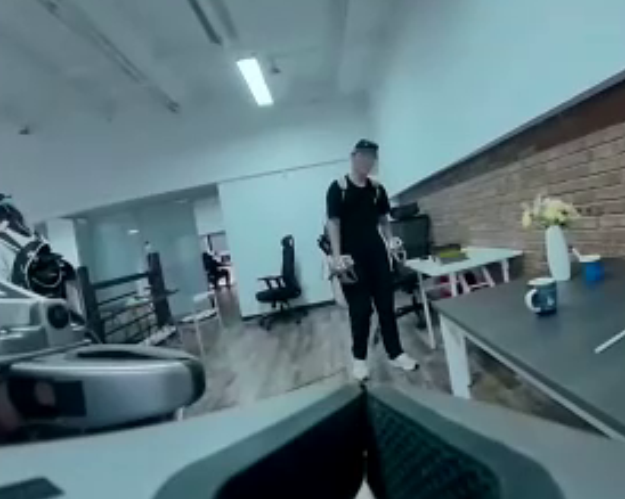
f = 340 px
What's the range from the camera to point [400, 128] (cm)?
347.4 centimeters
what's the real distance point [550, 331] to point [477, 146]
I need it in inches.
58.6 inches
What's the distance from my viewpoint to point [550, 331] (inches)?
27.7 inches
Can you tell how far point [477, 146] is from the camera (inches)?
73.2 inches
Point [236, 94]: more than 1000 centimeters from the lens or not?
no
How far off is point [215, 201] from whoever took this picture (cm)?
541.9 centimeters
